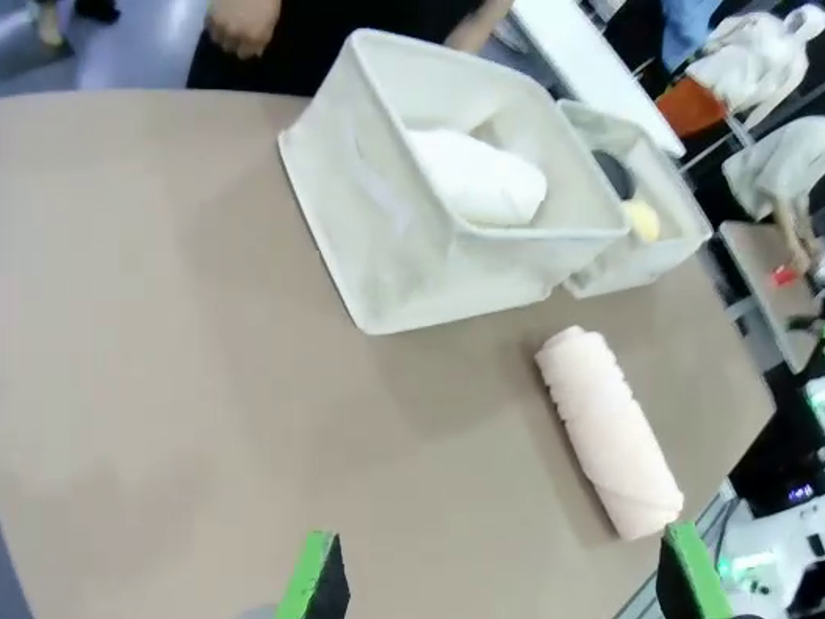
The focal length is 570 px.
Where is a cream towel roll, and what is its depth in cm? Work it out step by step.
Pixel: (614, 442)
Edge pixels: (575, 449), (643, 415)
Size in the image = √((643 − 575)² + (449 − 415)²) = 76 px
Physical size ≈ 7.3 cm
Depth = focal length × physical size ÷ size in the image = 570 × 7.3 ÷ 76 = 54.8 cm
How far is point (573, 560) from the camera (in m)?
0.493
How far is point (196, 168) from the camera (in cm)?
39.3
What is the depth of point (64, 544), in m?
0.234
